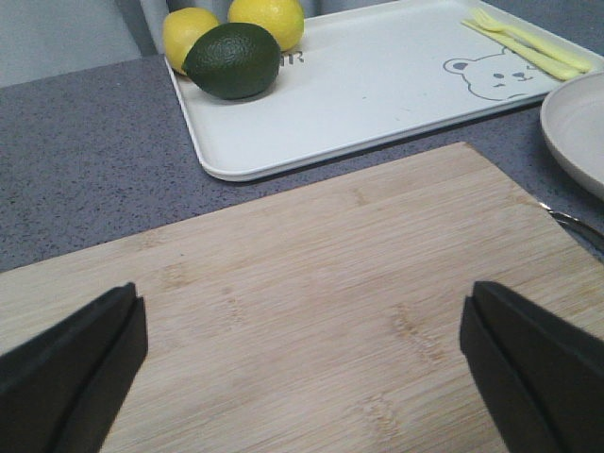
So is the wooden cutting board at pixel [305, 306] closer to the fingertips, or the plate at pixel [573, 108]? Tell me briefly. closer: the wooden cutting board
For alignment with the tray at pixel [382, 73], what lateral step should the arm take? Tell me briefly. 0.084 metres to the right or so.
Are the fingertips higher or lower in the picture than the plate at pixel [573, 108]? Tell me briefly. The fingertips are lower in the picture.
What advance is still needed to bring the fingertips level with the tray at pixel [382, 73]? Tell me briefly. Still 0.377 metres.
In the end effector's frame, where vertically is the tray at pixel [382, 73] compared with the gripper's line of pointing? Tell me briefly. The tray at pixel [382, 73] is 0.035 metres up.
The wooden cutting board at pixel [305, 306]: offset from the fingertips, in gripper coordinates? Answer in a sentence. Move the gripper 0.003 metres to the right, 0.060 metres down and 0.109 metres forward.
